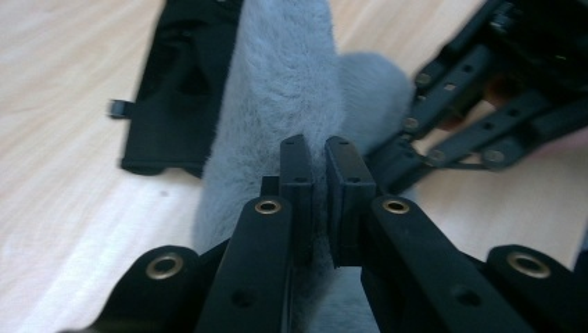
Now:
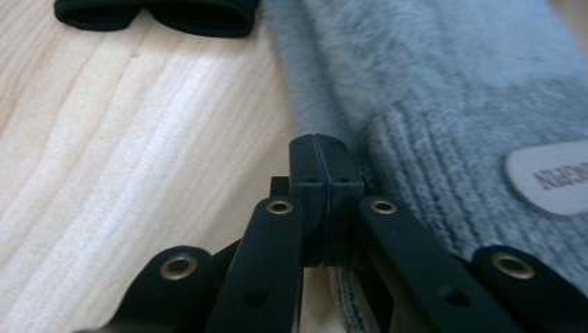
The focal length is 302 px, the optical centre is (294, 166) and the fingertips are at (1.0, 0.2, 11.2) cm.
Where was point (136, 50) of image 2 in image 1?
[167, 189]
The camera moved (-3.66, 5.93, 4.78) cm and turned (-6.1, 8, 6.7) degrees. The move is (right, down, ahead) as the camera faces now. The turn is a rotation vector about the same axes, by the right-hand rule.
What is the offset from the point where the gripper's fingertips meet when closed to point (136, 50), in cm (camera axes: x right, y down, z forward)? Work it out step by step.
Match in image 1: (167, 189)
Lens distortion: small
With the camera's turn undone = (167, 189) rotated by (6.1, -8, -6.7) degrees = (117, 176)
Shift in y = 176 - 50 = 126 px
Pixels from centre = 176 - 166 = 10 px
Depth = (focal length × move down - pixels from centre × move ahead) / shift = (302 × 5.93 - 10 × 4.78) / 126 = (1790.86 - 47.8) / 126 = 1743.06 / 126 = 13.8 cm
Right of the camera = (x - centre x) × depth / focal length = (136 - 294) × 13.8 / 302 = -7.2 cm
Down from the camera = (y - centre y) × depth / focal length = (50 - 166) × 13.8 / 302 = -5.3 cm
From the fingertips = (right, down, depth) - fingertips = (-7.2, -5.3, 13.8) - (1.0, 0.2, 11.2) = (-8.2, -5.5, 2.6) cm
Would closing now pinch that exact spot? no
